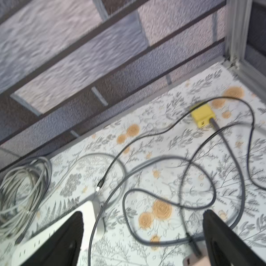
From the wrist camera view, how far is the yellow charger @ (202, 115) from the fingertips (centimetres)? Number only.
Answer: 28.8
